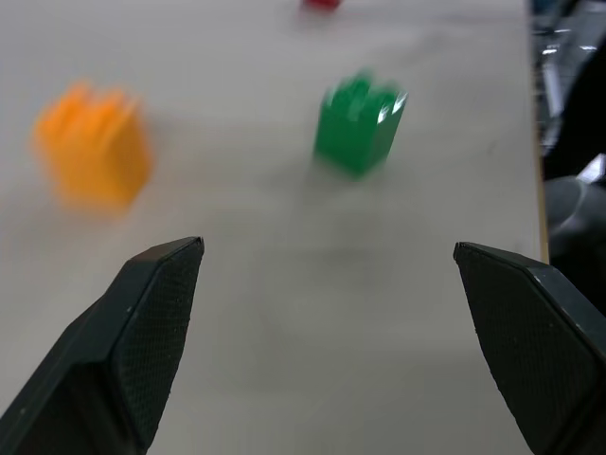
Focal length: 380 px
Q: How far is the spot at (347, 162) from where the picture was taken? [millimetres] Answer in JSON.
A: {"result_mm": 214}
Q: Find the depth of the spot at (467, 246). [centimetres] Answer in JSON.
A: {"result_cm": 9.7}
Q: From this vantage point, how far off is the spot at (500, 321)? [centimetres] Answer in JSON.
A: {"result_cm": 7.9}
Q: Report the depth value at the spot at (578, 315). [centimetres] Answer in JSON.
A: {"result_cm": 6.3}
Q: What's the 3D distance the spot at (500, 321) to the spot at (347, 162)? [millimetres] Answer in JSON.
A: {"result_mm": 147}
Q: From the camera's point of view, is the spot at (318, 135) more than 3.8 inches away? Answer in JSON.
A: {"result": true}
